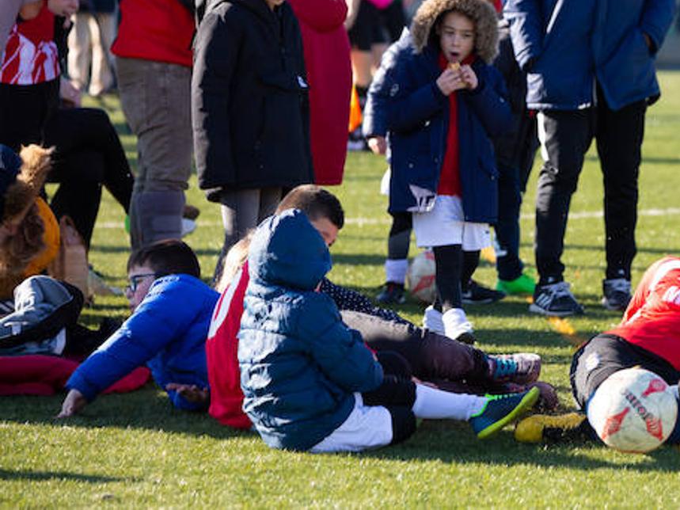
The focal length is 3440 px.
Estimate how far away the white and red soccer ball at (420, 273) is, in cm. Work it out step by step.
Edges: (423, 249), (424, 302)
True size ≈ 25.0 cm
Apparent size = √((424 − 423)² + (302 − 249)²) = 53 px
Depth = focal length × true size ÷ apparent size = 3440 × 25.0 ÷ 53 = 1622.6 cm
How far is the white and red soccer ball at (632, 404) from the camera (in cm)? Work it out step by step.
Edges: (587, 410), (678, 410)
True size ≈ 29.5 cm
Apparent size = 678 − 587 = 91 px
Depth = focal length × true size ÷ apparent size = 3440 × 29.5 ÷ 91 = 1115.2 cm
